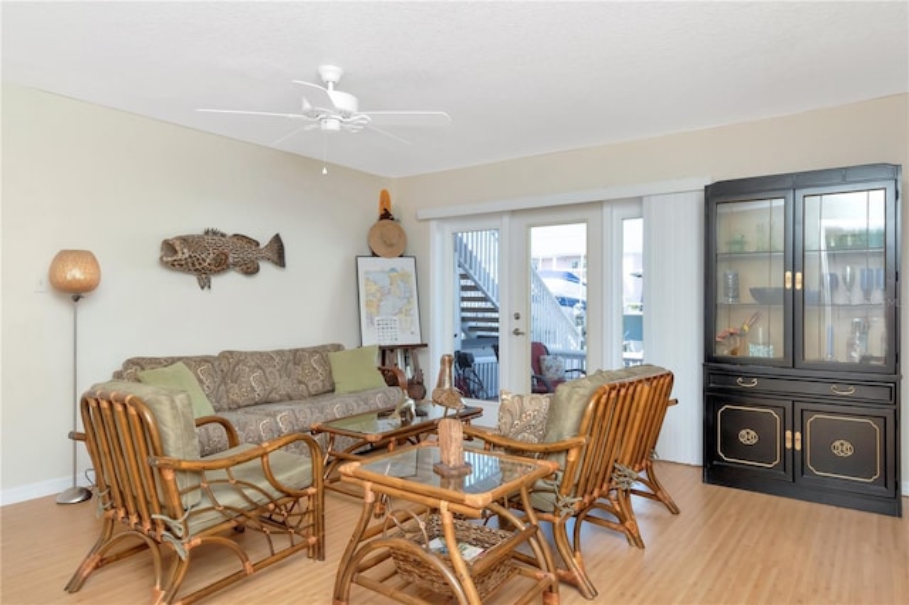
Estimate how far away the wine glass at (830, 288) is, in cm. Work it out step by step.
Edge pixels: (831, 272), (828, 304)
Physical size ≈ 20.4 cm
Size in pixels = √((831 − 828)² + (304 − 272)²) = 32 px
Focal length ≈ 570 px
Distance = focal length × physical size ÷ size in pixels = 570 × 20.4 ÷ 32 = 363.4 cm
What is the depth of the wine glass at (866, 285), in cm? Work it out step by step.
Edge pixels: (868, 267), (863, 304)
Physical size ≈ 22.6 cm
Size in pixels = √((868 − 863)² + (304 − 267)²) = 37 px
Distance = focal length × physical size ÷ size in pixels = 570 × 22.6 ÷ 37 = 348.2 cm
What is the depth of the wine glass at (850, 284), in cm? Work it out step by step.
Edge pixels: (849, 265), (849, 304)
Physical size ≈ 24.5 cm
Size in pixels = 304 − 265 = 39 px
Distance = focal length × physical size ÷ size in pixels = 570 × 24.5 ÷ 39 = 358.1 cm
